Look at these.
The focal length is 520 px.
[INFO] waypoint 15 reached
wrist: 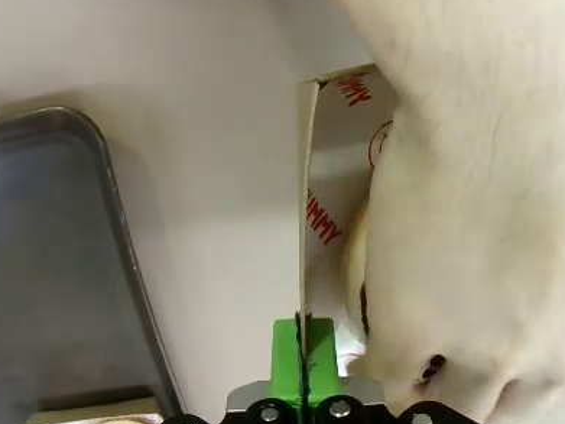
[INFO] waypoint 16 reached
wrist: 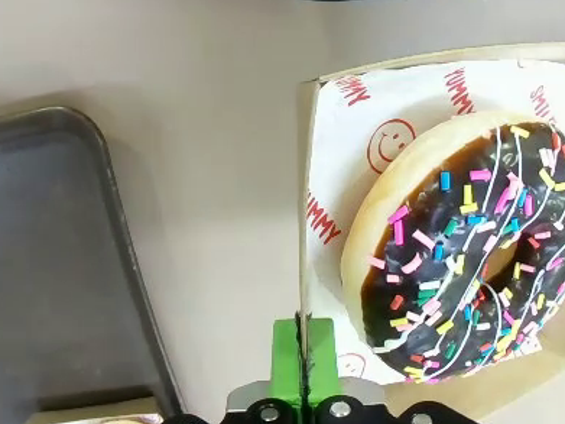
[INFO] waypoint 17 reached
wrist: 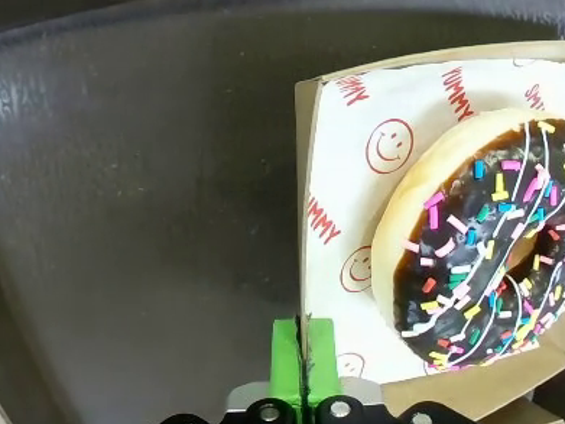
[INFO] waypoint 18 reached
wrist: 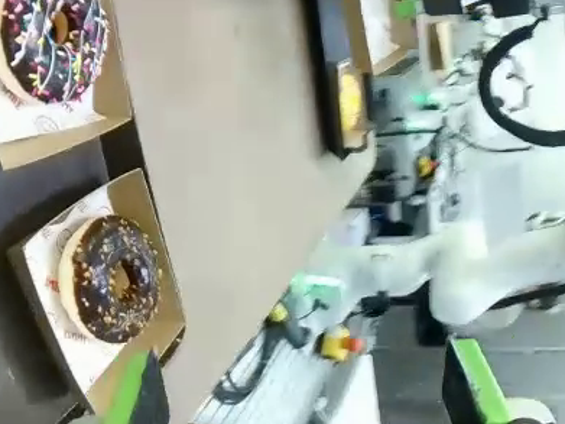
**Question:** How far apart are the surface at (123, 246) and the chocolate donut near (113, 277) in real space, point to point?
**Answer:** Around 0.024 metres, point to point.

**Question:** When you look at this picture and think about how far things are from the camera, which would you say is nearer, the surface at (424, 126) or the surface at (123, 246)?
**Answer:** The surface at (123, 246), it seems.

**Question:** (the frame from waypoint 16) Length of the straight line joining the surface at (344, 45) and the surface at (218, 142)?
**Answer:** That's roughly 0.100 metres.

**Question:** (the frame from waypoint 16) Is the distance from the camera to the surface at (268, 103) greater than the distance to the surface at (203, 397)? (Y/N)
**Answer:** N

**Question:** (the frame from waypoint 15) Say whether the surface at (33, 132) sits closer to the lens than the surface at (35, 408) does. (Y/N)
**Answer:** Y

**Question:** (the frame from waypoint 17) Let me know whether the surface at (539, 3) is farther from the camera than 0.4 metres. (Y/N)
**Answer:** N

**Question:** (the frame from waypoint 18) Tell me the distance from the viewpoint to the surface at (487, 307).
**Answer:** About 0.967 metres.

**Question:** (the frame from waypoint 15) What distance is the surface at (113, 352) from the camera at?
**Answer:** It's roughly 0.373 metres from the lens.

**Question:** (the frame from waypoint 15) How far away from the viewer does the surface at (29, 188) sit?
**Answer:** Depth: 0.322 metres.

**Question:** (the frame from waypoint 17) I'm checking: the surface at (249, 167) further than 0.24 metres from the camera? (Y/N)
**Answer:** N

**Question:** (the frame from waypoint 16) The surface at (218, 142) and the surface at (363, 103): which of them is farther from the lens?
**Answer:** The farther one is the surface at (218, 142).

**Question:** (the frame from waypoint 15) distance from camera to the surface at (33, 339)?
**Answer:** It's 0.363 metres away.

